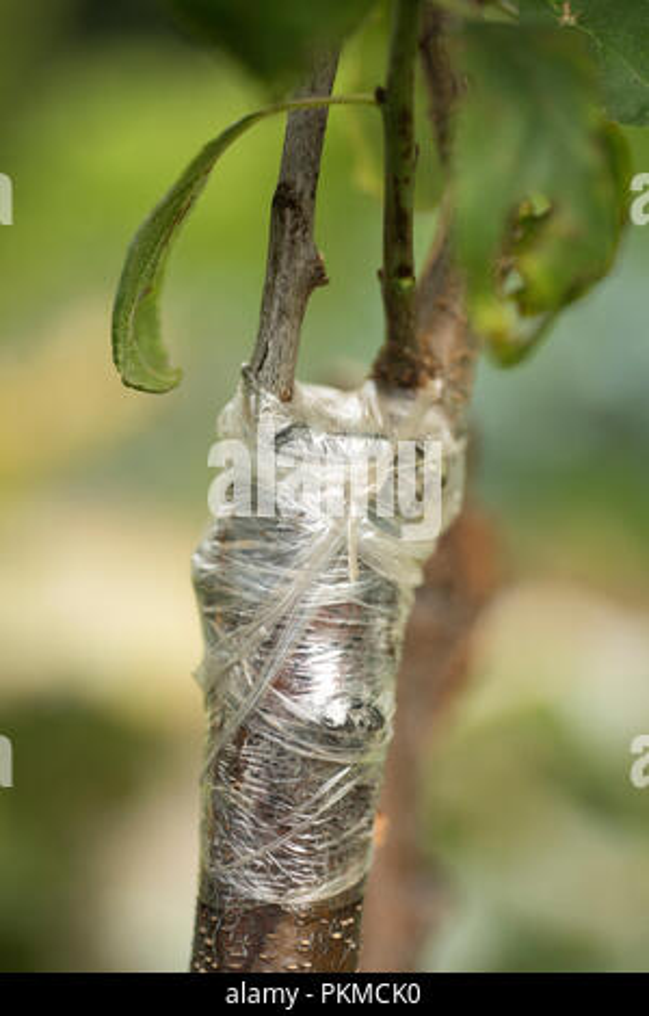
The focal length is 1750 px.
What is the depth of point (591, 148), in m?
0.27
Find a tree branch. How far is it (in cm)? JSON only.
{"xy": [293, 243], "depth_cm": 32.3}
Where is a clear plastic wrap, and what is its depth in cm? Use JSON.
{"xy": [306, 640], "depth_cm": 34.0}
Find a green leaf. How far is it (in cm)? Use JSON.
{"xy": [533, 184], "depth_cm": 26.7}
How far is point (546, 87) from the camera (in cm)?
27.0
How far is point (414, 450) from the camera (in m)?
0.36
